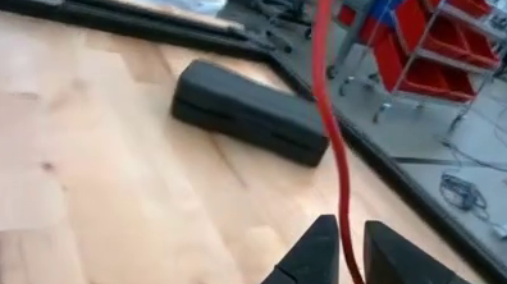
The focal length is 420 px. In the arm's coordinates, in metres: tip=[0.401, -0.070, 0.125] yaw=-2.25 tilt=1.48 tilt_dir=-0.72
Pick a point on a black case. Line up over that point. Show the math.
Black case: at (254, 111)
Going straight down, the gripper lands: below the picture
Error right in the picture ≈ -0.041 m
Error up in the picture ≈ 0.286 m
Picture right, in the arm's axes = (cos(yaw), sin(yaw)) = (cos(-2.25), sin(-2.25)) = (-0.628, -0.778)
Picture up, in the arm's axes = (-sin(yaw), cos(yaw)) = (0.778, -0.628)
Move = error right × picture right + error up × picture up = -0.041 × (-0.628, -0.778) + 0.286 × (0.778, -0.628) = (0.248, -0.148) m
Target = tip + move = (0.401, -0.070) + (0.248, -0.148) = (0.649, -0.218) m
Distance to move = √(0.248² + (-0.148)²) = 0.289 m
Already lined up (within 0.02 m)? 0.289 ≥ 0.02, so no
